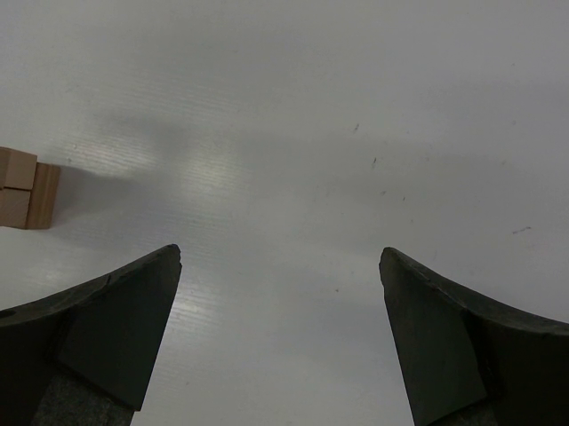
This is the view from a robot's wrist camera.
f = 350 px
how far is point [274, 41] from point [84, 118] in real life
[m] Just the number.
0.193
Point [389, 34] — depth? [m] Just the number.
0.326
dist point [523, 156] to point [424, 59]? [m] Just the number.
0.129
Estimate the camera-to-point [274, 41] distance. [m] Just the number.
0.327
